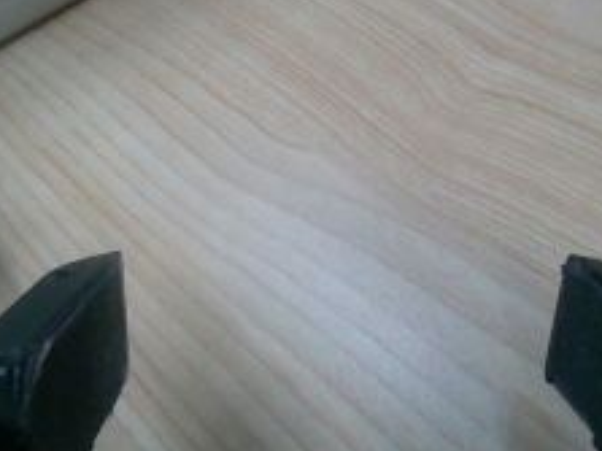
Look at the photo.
pixel <193, 112> further than 10 centimetres from cam
Yes or no? -> Yes
If you measured from the camera, would pixel <217, 68> or pixel <452, 136> be closer? -> Closer: pixel <452, 136>
Which of these two is further from the camera: pixel <103, 390>, pixel <570, 101>? -> Pixel <570, 101> is further away.
What is the depth value of pixel <41, 101>? [cm] Round it. -> The depth is 19 centimetres.
7 centimetres: is pixel <36, 257> farther than that from the camera? Yes or no? -> Yes
Measure how far pixel <570, 101> and pixel <36, 257> are from each other. [cm] Round it. -> About 15 centimetres apart.
